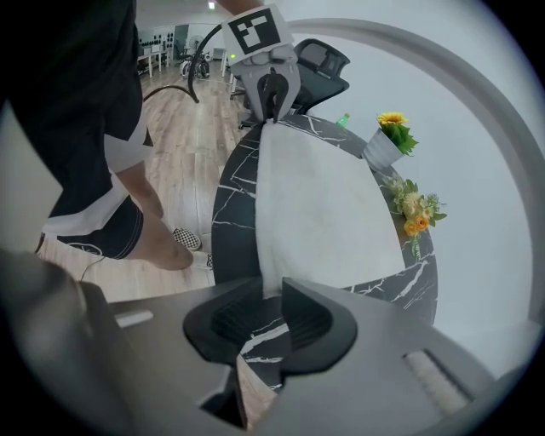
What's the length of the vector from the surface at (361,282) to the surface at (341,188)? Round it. about 15 cm
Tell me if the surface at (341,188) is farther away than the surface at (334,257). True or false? true
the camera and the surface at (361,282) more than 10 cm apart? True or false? true
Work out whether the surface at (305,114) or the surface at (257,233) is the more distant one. the surface at (305,114)
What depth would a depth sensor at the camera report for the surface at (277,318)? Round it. about 10 cm
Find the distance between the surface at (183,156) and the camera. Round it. about 97 cm
